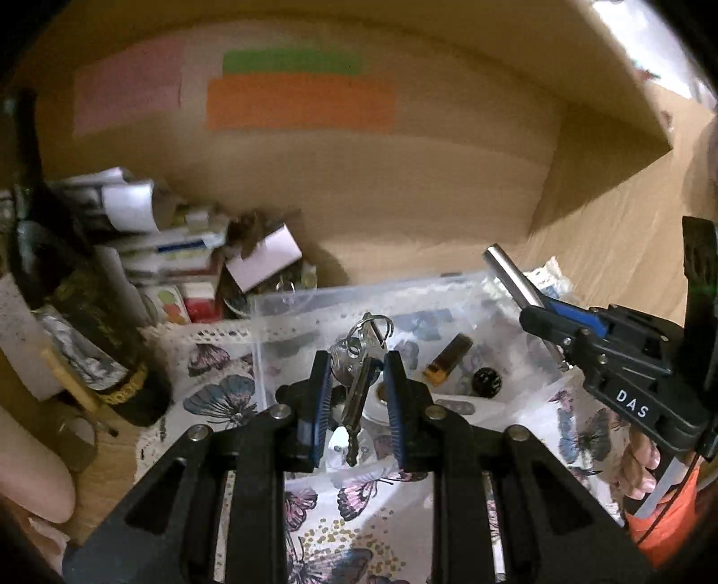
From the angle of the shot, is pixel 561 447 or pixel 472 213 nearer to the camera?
pixel 561 447

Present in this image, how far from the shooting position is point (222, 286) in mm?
248

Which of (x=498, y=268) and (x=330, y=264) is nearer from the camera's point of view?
(x=498, y=268)

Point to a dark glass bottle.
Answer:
[85, 315]

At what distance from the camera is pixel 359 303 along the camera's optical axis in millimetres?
323

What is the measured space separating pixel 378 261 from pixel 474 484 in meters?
0.36

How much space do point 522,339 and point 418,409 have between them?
0.32 meters

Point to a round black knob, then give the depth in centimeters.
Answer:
(487, 382), 24.1 centimeters

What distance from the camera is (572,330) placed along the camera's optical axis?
12.3cm

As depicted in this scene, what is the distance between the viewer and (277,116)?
0.23 metres

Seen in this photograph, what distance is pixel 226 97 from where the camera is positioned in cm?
20.1

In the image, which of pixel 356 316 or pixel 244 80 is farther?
pixel 356 316

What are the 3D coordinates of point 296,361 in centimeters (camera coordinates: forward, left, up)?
(26.6, 6.3, -7.1)

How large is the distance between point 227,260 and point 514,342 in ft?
1.15

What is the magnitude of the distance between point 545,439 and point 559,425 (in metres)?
0.03

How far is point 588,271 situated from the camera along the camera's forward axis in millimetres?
332

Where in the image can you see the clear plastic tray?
[287, 310]

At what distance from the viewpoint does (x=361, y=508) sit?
0.526 ft

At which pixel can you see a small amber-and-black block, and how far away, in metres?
[449,360], 0.272 metres

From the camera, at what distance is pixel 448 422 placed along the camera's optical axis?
0.07m

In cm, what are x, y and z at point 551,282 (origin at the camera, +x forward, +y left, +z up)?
(40.0, -33.8, 1.3)
